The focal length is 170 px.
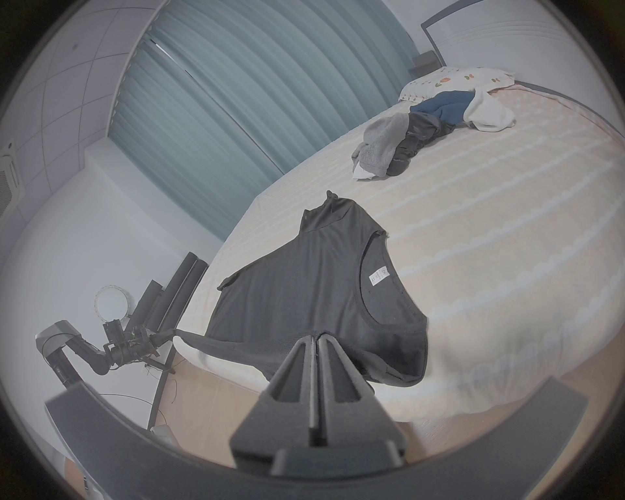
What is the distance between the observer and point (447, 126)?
0.33m

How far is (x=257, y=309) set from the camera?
1.274ft

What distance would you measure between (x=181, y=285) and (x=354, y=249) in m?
2.45

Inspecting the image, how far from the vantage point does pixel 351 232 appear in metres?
0.35

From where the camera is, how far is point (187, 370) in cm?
124.7

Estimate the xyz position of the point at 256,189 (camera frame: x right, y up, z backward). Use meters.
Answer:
(-0.673, 0.726, -1.916)

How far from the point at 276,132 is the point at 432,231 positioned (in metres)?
1.68

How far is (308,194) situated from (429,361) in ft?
2.16

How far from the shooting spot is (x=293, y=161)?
1.61 meters

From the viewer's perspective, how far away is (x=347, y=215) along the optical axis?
1.297 ft

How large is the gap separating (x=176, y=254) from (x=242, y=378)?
2471 mm

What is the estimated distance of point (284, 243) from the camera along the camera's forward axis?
521 mm

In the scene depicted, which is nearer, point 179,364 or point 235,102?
point 235,102

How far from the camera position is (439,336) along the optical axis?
0.483 ft

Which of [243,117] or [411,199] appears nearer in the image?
[411,199]

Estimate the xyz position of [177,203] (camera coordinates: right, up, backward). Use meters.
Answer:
(-2.029, 0.694, -2.070)

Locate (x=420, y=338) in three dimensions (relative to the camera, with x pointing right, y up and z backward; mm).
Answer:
(121, -99, -156)

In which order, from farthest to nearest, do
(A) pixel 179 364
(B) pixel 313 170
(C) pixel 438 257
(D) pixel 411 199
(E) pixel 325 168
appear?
(A) pixel 179 364
(B) pixel 313 170
(E) pixel 325 168
(D) pixel 411 199
(C) pixel 438 257

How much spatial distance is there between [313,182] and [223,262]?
64.0 cm

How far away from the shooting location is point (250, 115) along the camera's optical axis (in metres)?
1.27

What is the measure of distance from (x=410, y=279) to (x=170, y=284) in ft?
8.38

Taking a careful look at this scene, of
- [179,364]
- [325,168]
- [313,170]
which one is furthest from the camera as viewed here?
[179,364]

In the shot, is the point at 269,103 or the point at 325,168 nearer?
the point at 325,168
